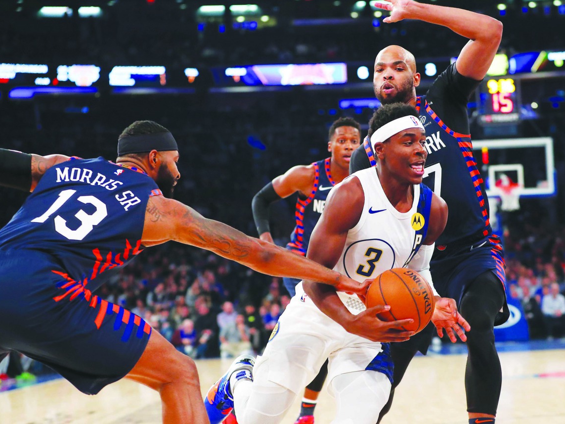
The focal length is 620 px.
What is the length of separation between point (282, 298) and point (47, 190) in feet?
38.3

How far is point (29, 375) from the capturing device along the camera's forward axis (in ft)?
35.9

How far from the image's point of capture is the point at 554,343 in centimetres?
1263

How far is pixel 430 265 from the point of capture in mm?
4187

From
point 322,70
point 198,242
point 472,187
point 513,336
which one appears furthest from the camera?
point 322,70

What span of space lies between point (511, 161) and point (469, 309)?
46.1ft

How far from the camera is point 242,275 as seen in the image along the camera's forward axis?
16945mm

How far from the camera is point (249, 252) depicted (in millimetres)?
3216

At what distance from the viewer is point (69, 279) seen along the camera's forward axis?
301cm

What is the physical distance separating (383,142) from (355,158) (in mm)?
811

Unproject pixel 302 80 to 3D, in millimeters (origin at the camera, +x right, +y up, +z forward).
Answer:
(576, 3835, 18161)

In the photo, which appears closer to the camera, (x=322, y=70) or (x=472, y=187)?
(x=472, y=187)

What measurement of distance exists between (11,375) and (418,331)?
31.0 ft

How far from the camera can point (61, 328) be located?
289 centimetres

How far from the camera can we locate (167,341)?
3216 mm

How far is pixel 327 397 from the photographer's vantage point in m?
7.37

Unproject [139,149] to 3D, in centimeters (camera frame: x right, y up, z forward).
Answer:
(-83, 36, 360)

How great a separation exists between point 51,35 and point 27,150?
3.84m

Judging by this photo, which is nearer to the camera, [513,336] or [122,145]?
[122,145]

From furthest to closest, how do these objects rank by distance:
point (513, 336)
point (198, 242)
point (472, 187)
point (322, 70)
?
point (322, 70) → point (513, 336) → point (472, 187) → point (198, 242)

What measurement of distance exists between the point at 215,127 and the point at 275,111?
2.04 meters

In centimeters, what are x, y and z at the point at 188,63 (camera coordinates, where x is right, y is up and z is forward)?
(-278, 438, 1831)
